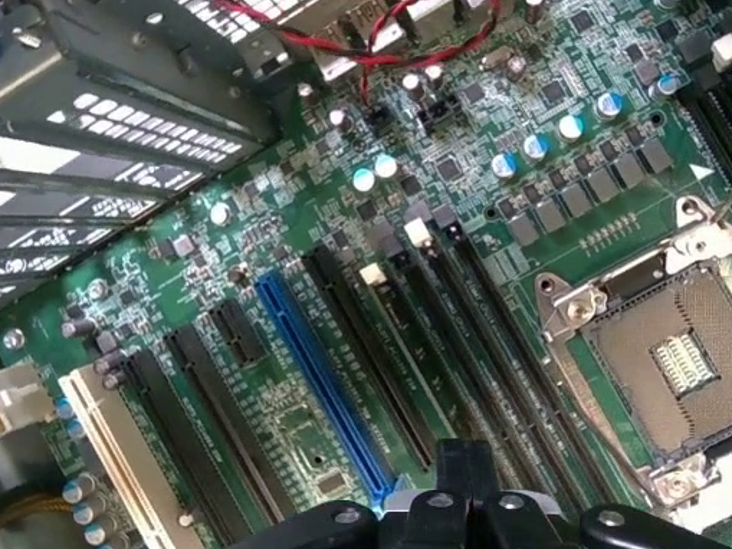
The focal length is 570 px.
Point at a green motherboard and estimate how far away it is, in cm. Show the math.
Position in the image: (292, 227)
Opposite edges: (324, 87), (648, 505)
Apparent span = √((648 − 324)² + (505 − 87)²) = 529 px
True span ≈ 19.2 cm
Distance = focal length × true span / apparent span = 570 × 19.2 / 529 = 20.7 cm
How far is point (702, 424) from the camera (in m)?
0.199
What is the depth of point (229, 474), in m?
0.218
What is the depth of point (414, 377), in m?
0.212
